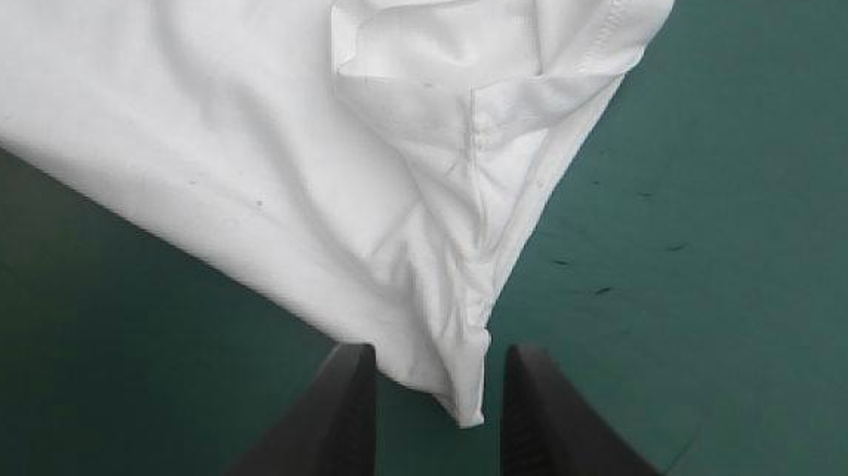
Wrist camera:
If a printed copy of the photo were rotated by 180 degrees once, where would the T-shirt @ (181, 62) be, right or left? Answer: right
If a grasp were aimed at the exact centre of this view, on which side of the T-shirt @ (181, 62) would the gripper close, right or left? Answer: right
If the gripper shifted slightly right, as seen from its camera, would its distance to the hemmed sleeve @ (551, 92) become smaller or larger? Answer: smaller
